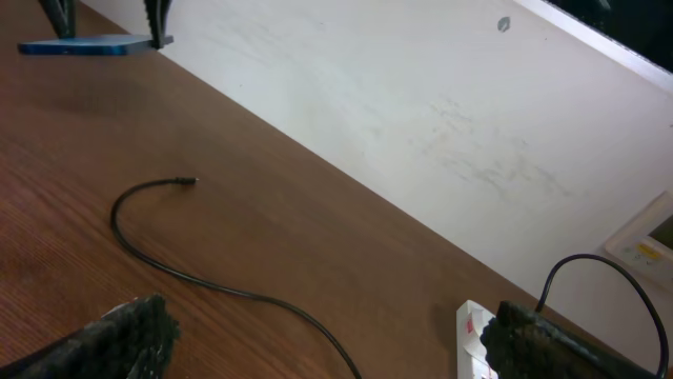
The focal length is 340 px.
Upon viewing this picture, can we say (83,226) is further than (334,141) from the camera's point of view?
No

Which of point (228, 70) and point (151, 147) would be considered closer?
point (151, 147)

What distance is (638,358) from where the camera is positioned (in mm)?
601

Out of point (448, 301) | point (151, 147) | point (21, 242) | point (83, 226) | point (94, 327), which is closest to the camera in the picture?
point (94, 327)

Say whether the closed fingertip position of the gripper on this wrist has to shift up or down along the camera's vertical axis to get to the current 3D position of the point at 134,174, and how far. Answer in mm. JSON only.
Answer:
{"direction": "up", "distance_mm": 50}

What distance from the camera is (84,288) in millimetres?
242

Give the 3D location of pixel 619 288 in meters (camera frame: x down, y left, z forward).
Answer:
(0.170, -0.485, 0.572)

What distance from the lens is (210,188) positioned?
0.406 metres

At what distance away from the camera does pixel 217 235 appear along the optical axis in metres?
0.350

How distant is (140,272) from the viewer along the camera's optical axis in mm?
275

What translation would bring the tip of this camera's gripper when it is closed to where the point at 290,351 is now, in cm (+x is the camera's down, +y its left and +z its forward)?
(10.1, 3.6, 18.9)

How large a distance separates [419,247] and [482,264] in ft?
0.513

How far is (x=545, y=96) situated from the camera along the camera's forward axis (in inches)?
20.18

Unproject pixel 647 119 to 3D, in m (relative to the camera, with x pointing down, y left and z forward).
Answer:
(-0.099, -0.451, 0.486)

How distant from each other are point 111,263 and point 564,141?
60.5 centimetres

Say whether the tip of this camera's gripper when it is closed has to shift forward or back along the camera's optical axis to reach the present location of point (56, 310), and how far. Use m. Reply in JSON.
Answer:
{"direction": "forward", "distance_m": 0.128}

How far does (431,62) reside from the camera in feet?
1.777

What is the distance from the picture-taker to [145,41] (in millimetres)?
300

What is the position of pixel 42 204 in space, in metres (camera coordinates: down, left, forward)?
(0.013, 0.240, 0.279)

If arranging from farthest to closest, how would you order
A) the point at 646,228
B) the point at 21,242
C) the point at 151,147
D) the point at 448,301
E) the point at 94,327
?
the point at 646,228 > the point at 448,301 > the point at 151,147 > the point at 21,242 > the point at 94,327

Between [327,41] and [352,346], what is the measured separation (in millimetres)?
473

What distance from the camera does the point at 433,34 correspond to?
52.8cm

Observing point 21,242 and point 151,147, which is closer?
point 21,242

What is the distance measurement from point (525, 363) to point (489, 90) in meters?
0.530

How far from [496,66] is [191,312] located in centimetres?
52.2

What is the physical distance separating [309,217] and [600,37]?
479 millimetres

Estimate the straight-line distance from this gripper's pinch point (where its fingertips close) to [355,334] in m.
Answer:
0.265
